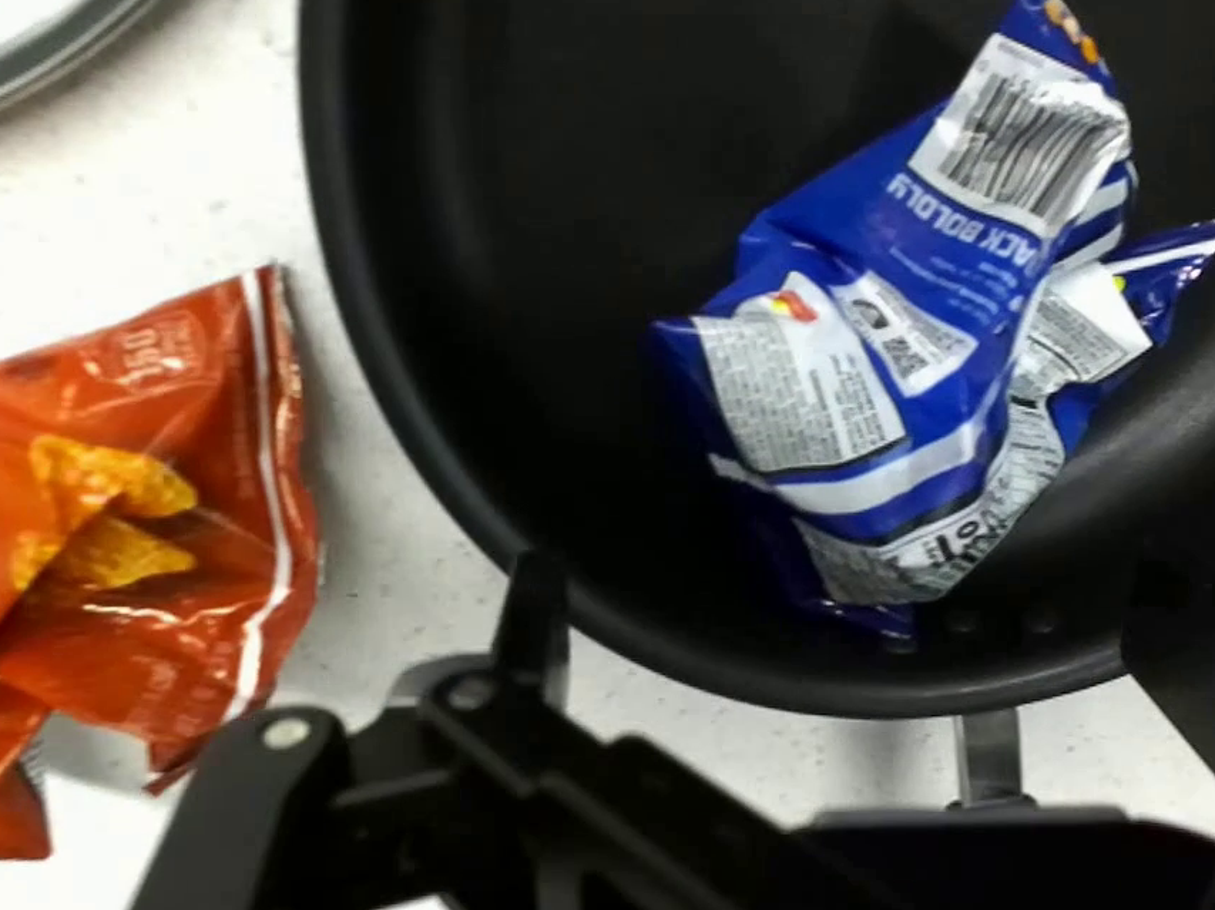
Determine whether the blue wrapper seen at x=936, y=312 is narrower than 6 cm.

No.

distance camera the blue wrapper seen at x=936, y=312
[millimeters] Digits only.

235

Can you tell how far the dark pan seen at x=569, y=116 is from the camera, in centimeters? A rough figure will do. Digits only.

24

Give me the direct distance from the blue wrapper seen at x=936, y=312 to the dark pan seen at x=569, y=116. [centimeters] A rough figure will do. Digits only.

9

